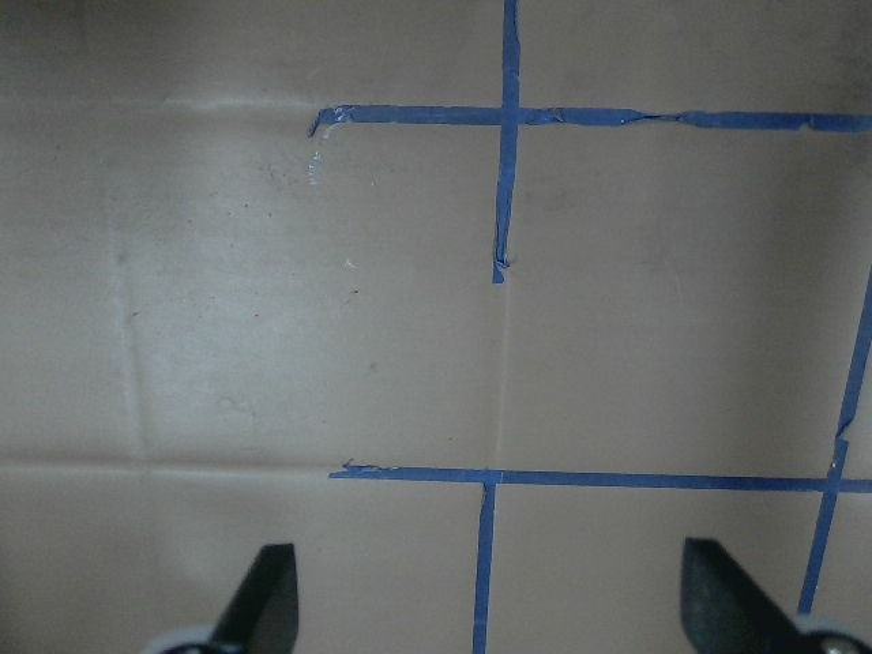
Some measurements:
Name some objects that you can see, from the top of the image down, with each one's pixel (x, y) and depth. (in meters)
blue tape strip: [511, 53], 0.372 m
blue tape strip: [342, 113], 0.383 m
blue tape strip: [487, 515], 0.455 m

